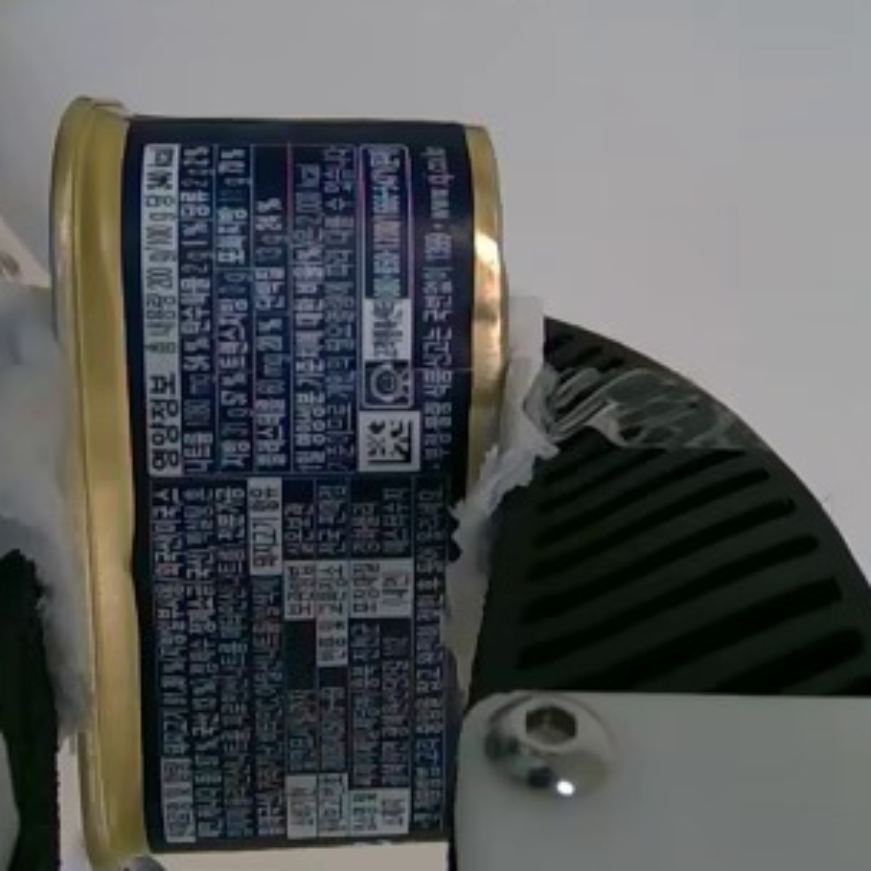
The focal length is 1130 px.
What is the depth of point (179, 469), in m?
0.11
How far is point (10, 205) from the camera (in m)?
0.63
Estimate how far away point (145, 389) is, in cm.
10.9
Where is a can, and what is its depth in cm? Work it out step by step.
Pixel: (300, 487)
Edge pixels: (272, 120), (309, 844)
Span in pixels = √((309 - 272)² + (844 - 120)²) = 725 px
Physical span ≈ 7.7 cm
Depth = focal length × physical span / span in pixels = 1130 × 7.7 / 725 = 12.0 cm
